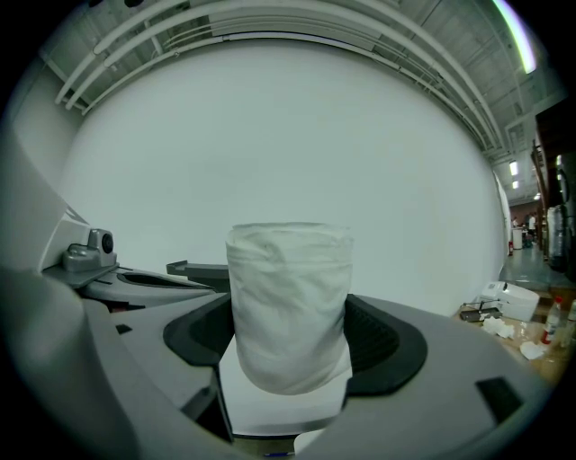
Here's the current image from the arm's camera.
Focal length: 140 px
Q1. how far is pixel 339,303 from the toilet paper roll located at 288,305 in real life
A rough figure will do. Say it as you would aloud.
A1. three centimetres

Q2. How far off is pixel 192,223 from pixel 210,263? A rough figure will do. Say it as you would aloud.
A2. thirteen centimetres

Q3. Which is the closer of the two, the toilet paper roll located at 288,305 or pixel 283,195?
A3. the toilet paper roll located at 288,305

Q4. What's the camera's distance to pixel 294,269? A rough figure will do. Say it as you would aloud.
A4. six centimetres

